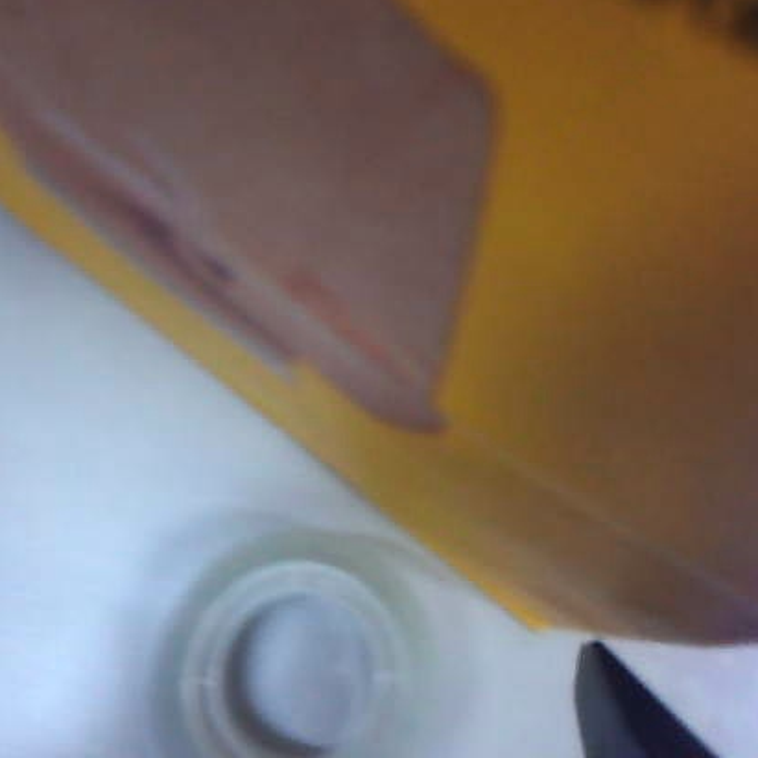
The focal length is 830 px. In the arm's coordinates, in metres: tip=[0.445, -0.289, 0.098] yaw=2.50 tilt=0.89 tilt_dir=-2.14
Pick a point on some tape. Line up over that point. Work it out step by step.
Tape: pixel (283, 666)
Going straight down, the gripper lands at: (311, 654)
Gap right in the picture ≈ -0.005 m
Gap up in the picture ≈ -0.003 m
Picture right, in the arm's axes = (cos(yaw), sin(yaw)) = (cos(2.50), sin(2.50)) = (-0.801, 0.598)
Picture up, in the arm's axes = (-sin(yaw), cos(yaw)) = (-0.598, -0.801)
Move = gap right × picture right + gap up × picture up = -0.005 × (-0.801, 0.598) + (-0.003) × (-0.598, -0.801) = (0.006, -0.001) m
Goal = tip + move = (0.445, -0.289) + (0.006, -0.001) = (0.451, -0.290) m
Distance to move = √(0.006² + (-0.001)²) = 0.006 m
Lined up before moving (within 0.02 m)? 0.006 < 0.02, so yes
